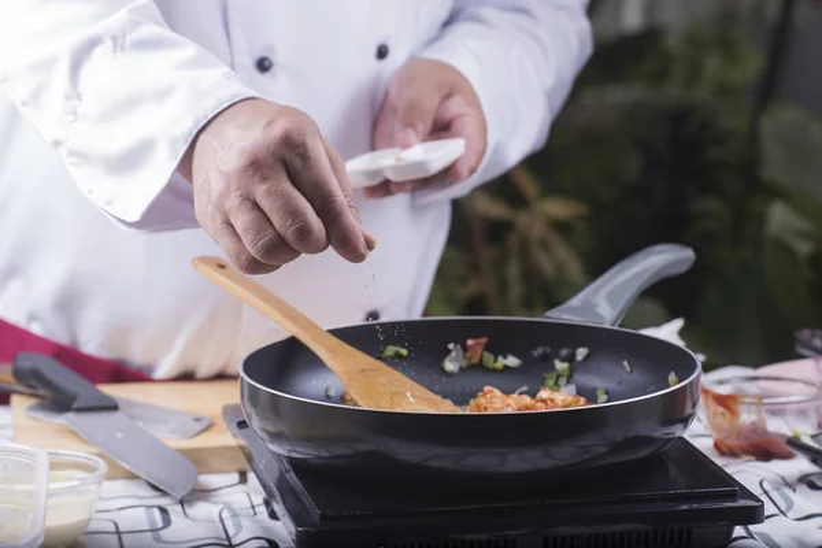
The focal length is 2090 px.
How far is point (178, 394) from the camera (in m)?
1.385
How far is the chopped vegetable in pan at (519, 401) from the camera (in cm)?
126.6
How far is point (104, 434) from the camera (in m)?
1.353
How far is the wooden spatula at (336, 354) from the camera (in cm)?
128.8
